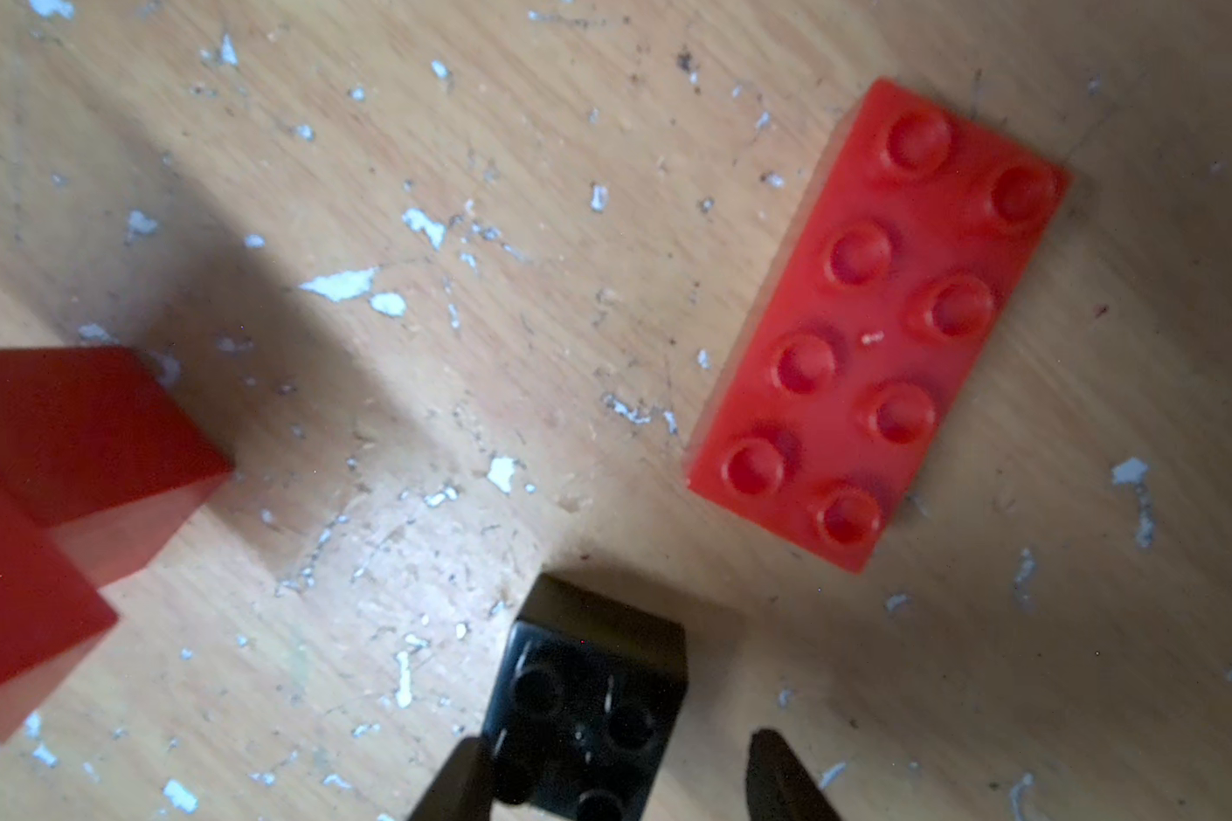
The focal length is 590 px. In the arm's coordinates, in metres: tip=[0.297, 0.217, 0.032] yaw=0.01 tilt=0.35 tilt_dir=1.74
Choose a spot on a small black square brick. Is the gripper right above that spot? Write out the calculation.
Small black square brick: pixel (591, 712)
Spot straight below the gripper: (608, 760)
Error right in the picture ≈ -0.003 m
Error up in the picture ≈ 0.007 m
Picture right, in the arm's axes = (cos(yaw), sin(yaw)) = (cos(0.01), sin(0.01)) = (1.000, 0.010)
Picture up, in the arm's axes = (-sin(yaw), cos(yaw)) = (-0.010, 1.000)
Move = error right * picture right + error up * picture up = -0.003 * (1.000, 0.010) + 0.007 * (-0.010, 1.000) = (-0.003, 0.007) m
Target = tip + move = (0.297, 0.217) + (-0.003, 0.007) = (0.294, 0.224) m
Length of the move = sqrt((-0.003)^2 + 0.007^2) = 0.008 m
Lined up (within 0.02 m)? 0.008 < 0.02, so yes
